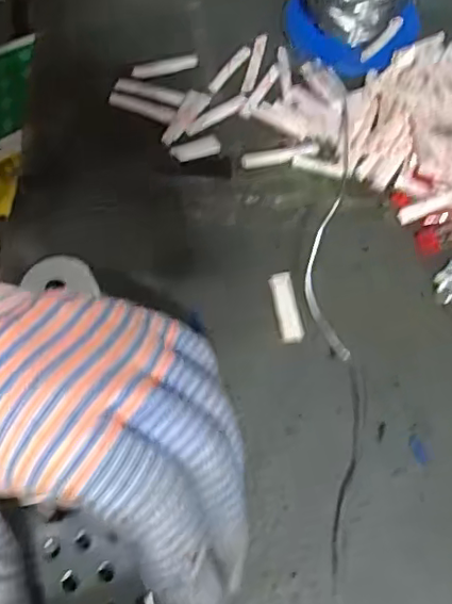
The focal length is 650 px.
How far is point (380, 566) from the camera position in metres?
0.23

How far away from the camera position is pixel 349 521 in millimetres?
235

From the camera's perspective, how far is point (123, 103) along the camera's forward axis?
0.30 metres

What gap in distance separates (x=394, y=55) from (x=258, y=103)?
0.07 m

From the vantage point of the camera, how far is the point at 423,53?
0.31 metres

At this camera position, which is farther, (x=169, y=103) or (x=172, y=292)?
(x=169, y=103)

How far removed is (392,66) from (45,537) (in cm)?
24.7

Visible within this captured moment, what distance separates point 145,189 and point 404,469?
155 mm

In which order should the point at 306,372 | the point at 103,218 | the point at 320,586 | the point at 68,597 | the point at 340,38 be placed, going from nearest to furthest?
the point at 68,597
the point at 320,586
the point at 306,372
the point at 103,218
the point at 340,38

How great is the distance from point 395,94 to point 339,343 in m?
0.12

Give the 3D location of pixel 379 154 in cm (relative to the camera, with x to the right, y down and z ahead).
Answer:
(6.7, -6.5, 28.6)

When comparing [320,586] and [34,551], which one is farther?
[320,586]

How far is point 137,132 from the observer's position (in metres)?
0.29

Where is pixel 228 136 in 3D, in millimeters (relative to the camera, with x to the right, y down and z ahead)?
(1, -76, 295)

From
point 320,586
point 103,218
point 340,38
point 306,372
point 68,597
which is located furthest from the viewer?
point 340,38

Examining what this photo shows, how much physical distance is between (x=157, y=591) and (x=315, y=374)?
4.07 inches

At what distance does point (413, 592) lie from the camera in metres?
0.23

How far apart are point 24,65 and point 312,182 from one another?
15.5 centimetres

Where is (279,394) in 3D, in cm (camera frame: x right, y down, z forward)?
(2.0, 3.5, 25.0)

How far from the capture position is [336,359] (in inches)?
10.01

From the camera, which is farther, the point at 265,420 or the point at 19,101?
the point at 19,101

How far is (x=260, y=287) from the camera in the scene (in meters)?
0.27

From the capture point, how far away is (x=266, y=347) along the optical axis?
257 millimetres
